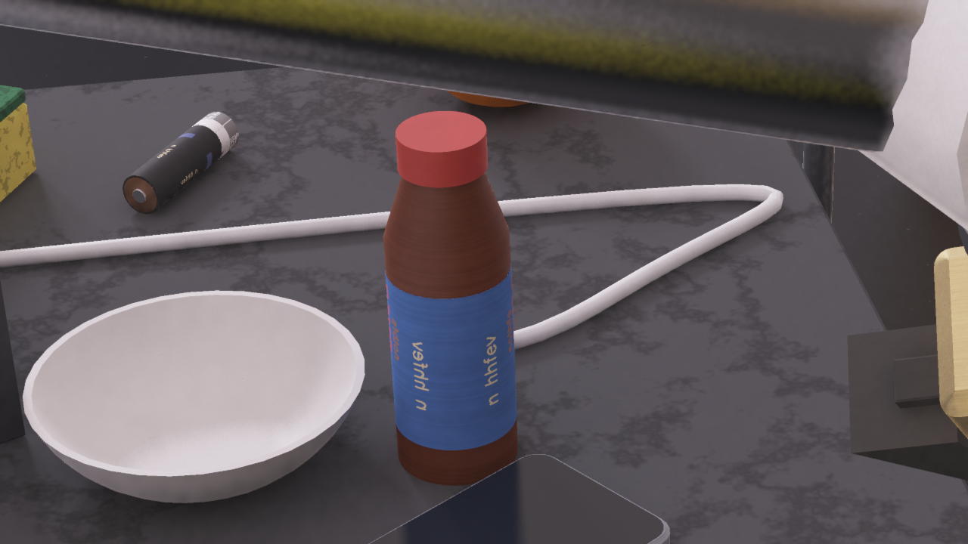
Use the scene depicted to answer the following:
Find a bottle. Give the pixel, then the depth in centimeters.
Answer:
[450,304], 79.5 centimeters

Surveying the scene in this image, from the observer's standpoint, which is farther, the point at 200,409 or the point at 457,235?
the point at 200,409

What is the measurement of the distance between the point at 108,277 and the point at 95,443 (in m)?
0.13

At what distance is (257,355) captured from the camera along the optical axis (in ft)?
2.90

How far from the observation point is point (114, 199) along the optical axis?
3.361 ft

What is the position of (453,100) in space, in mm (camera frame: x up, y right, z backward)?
(78, -14, -1094)

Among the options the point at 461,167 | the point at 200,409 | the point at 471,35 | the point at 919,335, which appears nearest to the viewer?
the point at 471,35

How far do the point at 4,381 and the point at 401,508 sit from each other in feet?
0.50

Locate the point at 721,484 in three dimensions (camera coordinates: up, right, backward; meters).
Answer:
(-0.074, 0.082, -0.827)

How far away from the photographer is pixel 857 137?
41.8 centimetres

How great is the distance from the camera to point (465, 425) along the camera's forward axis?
819 mm

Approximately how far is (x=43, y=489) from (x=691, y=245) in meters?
0.28

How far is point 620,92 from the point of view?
1.333 feet

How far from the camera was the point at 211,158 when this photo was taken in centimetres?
103.6

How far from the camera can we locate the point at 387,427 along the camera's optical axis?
0.86 metres

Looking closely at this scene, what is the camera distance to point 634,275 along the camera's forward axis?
3.080 ft

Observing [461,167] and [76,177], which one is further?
[76,177]

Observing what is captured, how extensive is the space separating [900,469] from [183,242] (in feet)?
1.04

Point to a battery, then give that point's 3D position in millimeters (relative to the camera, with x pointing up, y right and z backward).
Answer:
(180, 162), at (47, -129, -1018)
